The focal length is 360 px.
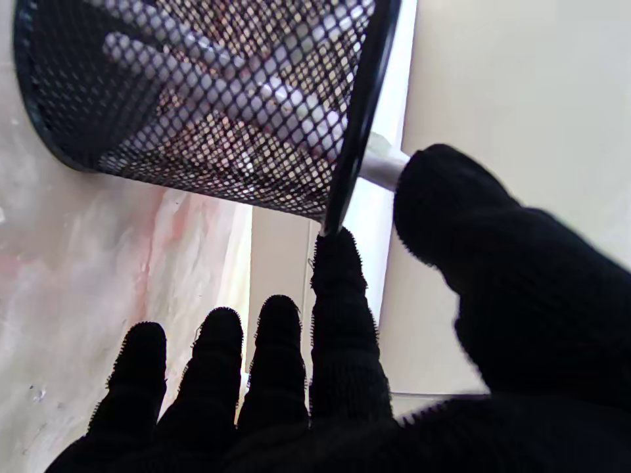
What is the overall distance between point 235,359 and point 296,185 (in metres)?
0.062

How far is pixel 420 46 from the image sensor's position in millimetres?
356

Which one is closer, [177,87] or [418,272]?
[177,87]

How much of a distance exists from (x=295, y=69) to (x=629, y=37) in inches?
14.94

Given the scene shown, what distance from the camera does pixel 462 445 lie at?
51 mm

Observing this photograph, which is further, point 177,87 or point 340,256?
point 340,256

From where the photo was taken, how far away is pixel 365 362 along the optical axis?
0.102m

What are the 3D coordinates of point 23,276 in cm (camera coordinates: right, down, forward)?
(-10.1, 1.4, 11.3)

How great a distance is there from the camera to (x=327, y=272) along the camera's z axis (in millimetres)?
120

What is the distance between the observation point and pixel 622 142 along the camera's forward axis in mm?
333

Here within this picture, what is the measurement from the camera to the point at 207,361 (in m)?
0.115

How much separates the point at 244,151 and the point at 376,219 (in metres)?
0.243

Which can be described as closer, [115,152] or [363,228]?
[115,152]

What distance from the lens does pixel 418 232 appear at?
77 mm

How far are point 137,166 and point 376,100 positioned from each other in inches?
3.19

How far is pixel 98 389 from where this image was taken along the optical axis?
18.0cm

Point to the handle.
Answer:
[381, 165]

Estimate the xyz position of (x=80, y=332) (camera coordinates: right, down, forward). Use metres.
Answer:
(-0.107, 0.044, 0.152)
